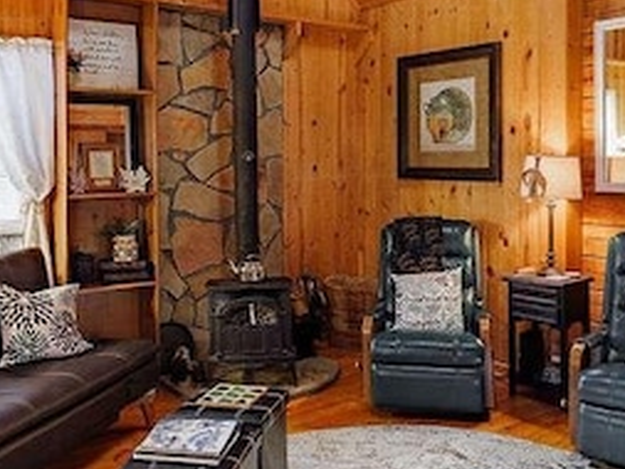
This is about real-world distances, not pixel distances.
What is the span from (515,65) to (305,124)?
66.4 inches

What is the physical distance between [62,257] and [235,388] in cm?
176

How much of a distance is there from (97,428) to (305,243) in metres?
2.56

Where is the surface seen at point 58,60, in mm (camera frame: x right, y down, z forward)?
(-1538, -1060, 4272)

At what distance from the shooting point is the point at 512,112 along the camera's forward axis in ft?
15.7

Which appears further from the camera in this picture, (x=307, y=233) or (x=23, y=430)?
(x=307, y=233)

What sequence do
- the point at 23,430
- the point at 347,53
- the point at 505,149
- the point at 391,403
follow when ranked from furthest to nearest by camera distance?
the point at 347,53
the point at 505,149
the point at 391,403
the point at 23,430

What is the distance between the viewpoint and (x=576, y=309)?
434 cm

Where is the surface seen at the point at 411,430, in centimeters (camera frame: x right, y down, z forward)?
(52, 102, 392)

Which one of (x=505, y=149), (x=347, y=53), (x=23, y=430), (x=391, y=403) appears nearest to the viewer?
(x=23, y=430)

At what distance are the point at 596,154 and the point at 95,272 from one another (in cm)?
323

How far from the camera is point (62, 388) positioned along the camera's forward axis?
10.8 ft

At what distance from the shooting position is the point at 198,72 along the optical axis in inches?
198

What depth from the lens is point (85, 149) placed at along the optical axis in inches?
180

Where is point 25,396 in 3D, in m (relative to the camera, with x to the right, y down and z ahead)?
(-1.22, 0.67, 3.13)

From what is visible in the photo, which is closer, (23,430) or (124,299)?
(23,430)

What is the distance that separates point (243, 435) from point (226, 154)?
2846 mm

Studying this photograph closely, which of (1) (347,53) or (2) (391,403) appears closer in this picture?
(2) (391,403)

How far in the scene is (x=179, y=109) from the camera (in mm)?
4953

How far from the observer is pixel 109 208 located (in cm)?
475

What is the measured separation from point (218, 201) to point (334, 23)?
1672mm

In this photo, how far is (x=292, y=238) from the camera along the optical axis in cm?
565

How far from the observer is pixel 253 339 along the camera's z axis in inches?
180
